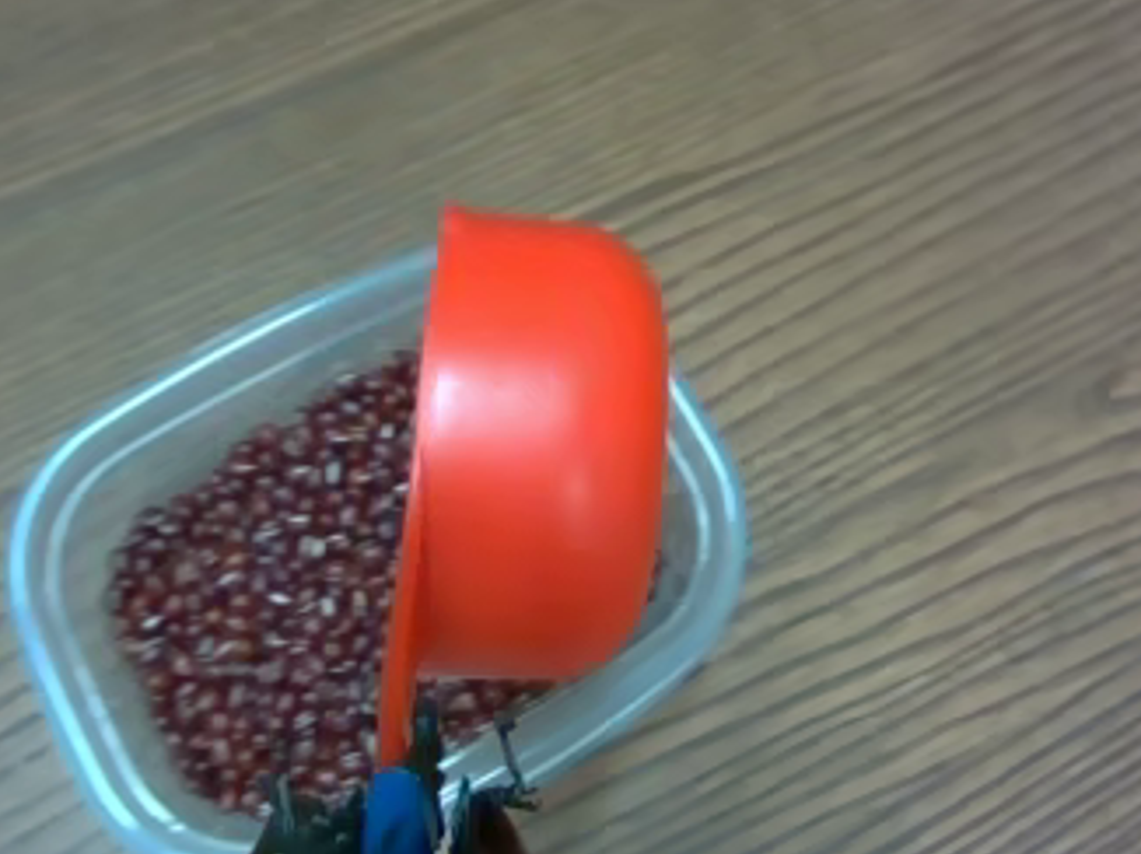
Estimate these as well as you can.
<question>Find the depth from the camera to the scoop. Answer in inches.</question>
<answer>5 inches</answer>
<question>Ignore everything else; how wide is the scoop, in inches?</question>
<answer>1 inch</answer>
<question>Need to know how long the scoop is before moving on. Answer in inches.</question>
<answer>2 inches</answer>
